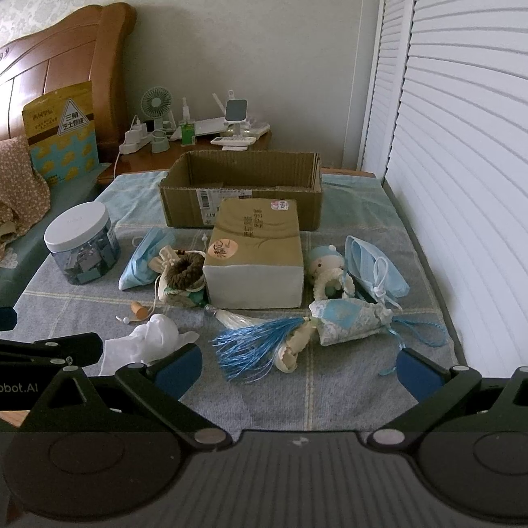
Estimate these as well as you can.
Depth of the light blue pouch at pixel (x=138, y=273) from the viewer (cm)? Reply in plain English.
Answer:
From where the picture was taken, the light blue pouch at pixel (x=138, y=273) is about 30.5 cm away.
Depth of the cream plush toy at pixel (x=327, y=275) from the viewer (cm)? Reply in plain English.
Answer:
From where the picture was taken, the cream plush toy at pixel (x=327, y=275) is about 29.9 cm away.
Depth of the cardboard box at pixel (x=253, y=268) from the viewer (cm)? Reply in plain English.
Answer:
From where the picture was taken, the cardboard box at pixel (x=253, y=268) is about 27.7 cm away.
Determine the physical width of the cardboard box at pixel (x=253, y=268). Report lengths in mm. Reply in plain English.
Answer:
To grasp the cardboard box at pixel (x=253, y=268), the gripper must open about 92 mm.
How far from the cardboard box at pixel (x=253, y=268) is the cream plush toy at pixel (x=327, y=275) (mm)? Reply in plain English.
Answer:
Measured in 3D, the distance from the cream plush toy at pixel (x=327, y=275) to the cardboard box at pixel (x=253, y=268) is 73 mm.
